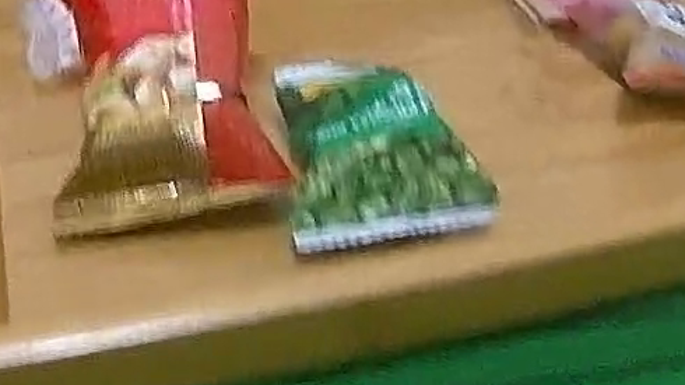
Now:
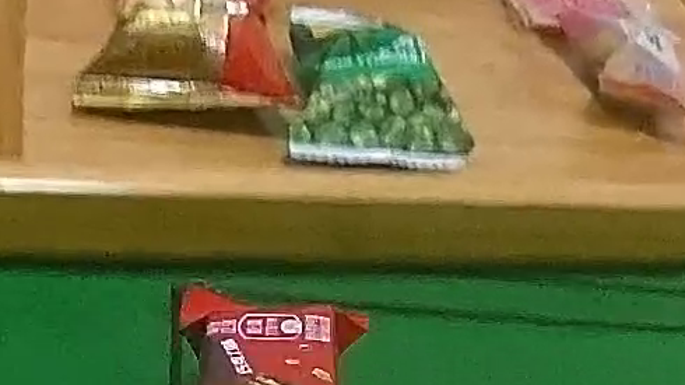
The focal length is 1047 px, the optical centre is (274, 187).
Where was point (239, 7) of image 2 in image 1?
[212, 90]
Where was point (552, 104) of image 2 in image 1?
[579, 114]
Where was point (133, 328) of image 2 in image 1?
out of view
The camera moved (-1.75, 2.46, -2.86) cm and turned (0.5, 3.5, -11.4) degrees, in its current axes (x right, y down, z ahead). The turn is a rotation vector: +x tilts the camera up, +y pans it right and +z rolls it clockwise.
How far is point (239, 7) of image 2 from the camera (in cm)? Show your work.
Match in image 1: (212, 90)
Lens distortion: small
With the camera's turn undone = (212, 90) rotated by (-0.5, -3.5, 11.4) degrees = (168, 82)
Disparity in y = 82 - 7 = 75 px
Pixels from centre = 82 - 187 = -105 px
Depth = (focal length * move down - pixels from centre * move ahead) / disparity = (1047 * 2.46 - (-105) * (-2.86)) / 75 = (2575.62 - 300.3) / 75 = 2275.32 / 75 = 30.3 cm
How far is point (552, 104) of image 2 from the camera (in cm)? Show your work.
Match in image 1: (579, 114)
Lens distortion: too large to triangulate
Depth by eye: about 35.1 cm
